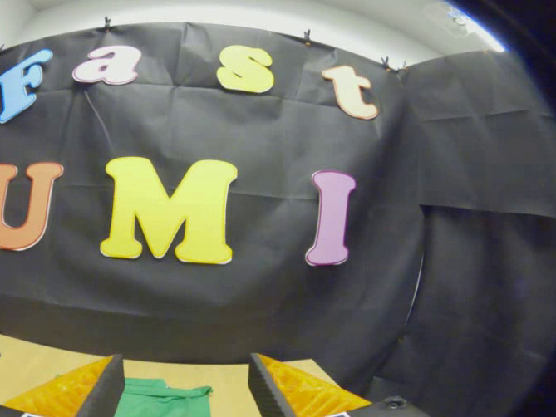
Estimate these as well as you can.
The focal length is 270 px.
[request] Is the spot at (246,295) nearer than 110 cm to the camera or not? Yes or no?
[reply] Yes.
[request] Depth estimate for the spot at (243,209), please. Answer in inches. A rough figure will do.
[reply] 28 in.
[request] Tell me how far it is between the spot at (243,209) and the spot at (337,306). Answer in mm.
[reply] 448 mm.
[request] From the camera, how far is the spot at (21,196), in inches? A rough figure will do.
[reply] 19 in.
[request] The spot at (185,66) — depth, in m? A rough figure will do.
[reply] 0.74 m.
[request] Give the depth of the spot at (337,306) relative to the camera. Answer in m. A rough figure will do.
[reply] 0.78 m.
